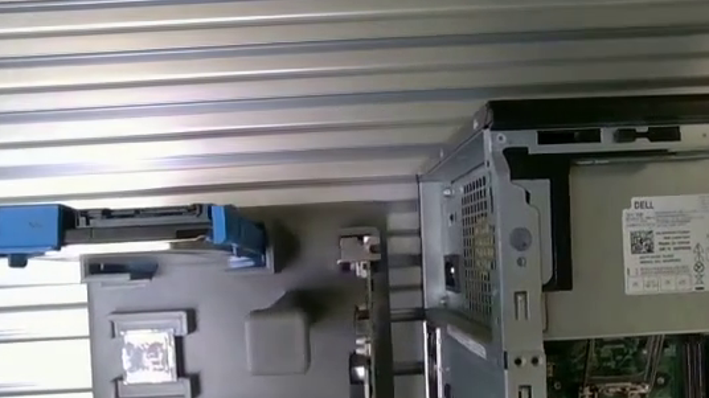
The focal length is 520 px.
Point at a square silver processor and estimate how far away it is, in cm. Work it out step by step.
Position in the image: (150, 358)
Edge pixels: (122, 357), (176, 357)
Span in pixels = 176 − 122 = 54 px
True span ≈ 3.7 cm
Depth = focal length × true span ÷ span in pixels = 520 × 3.7 ÷ 54 = 35.6 cm
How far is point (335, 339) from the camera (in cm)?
37.3
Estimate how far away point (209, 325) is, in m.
0.371
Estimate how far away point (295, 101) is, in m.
0.378
